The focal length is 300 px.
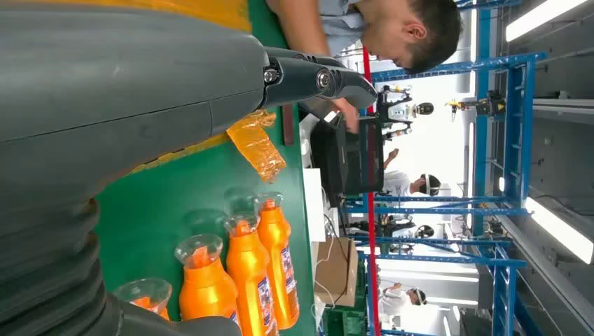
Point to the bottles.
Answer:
(245,269)

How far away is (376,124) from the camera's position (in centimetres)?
183.7
